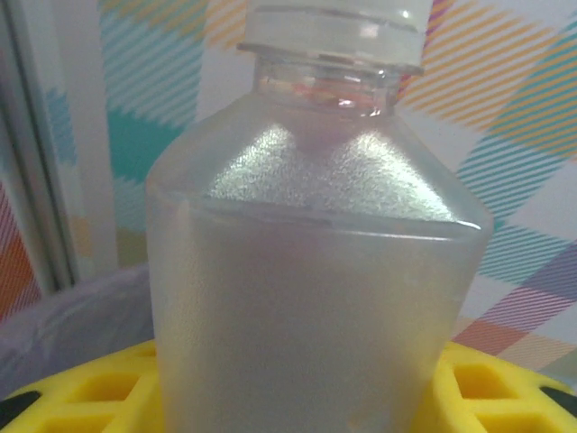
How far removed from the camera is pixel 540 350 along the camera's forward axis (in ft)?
1.821

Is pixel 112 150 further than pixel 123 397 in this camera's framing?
Yes

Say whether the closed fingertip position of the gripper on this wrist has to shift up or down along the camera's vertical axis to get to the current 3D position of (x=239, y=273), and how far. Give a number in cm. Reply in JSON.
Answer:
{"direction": "up", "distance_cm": 2.7}

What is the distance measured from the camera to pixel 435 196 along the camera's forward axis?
0.055 metres

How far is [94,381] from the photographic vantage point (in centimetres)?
6.4

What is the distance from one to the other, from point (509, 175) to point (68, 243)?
54.4 centimetres

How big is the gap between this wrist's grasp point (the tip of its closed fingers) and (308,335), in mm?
44

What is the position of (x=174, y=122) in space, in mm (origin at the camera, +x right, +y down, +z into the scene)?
(-108, -94, 350)

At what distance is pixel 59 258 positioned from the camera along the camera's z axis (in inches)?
19.00

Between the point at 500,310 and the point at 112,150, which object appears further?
the point at 500,310

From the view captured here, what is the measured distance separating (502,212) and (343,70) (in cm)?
40.2

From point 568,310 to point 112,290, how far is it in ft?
1.880

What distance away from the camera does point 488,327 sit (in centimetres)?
53.0

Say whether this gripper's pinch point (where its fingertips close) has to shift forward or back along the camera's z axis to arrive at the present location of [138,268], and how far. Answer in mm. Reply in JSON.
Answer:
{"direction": "forward", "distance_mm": 198}

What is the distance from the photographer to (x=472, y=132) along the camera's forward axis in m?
0.328

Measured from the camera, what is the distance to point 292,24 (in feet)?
0.181

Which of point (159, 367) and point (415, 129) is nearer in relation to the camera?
point (159, 367)

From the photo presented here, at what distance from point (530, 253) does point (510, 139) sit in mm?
169

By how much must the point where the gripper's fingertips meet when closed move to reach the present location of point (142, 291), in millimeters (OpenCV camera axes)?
(-118, 27, 203)

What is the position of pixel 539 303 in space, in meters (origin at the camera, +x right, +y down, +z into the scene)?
(0.352, 0.118, 0.480)

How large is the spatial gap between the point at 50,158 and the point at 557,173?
0.532 metres

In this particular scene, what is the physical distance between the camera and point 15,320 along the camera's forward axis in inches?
9.24

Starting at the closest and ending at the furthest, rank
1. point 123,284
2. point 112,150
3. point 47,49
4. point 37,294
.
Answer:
1. point 123,284
2. point 47,49
3. point 112,150
4. point 37,294

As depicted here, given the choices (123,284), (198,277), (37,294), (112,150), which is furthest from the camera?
(37,294)

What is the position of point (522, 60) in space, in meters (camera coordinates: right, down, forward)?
(0.194, -0.127, 0.284)

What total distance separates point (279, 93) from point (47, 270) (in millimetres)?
547

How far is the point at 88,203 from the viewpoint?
0.434 m
